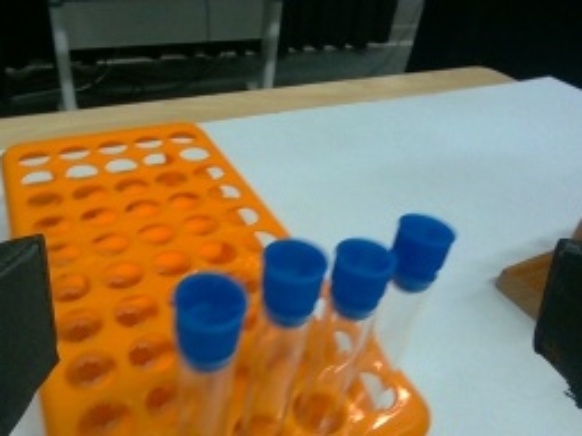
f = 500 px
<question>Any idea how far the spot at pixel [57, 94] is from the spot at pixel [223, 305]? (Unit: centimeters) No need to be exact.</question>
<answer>200 cm.</answer>
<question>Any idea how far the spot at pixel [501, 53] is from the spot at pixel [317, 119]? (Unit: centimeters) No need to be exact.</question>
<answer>101 cm.</answer>
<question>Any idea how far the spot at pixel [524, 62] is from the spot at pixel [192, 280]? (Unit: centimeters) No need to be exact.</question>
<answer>132 cm.</answer>
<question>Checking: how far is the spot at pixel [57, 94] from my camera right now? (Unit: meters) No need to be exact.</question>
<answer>1.83 m.</answer>
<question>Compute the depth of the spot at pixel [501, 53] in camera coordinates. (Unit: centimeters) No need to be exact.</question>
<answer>129 cm.</answer>
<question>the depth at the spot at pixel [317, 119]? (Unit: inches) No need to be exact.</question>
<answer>19 in.</answer>
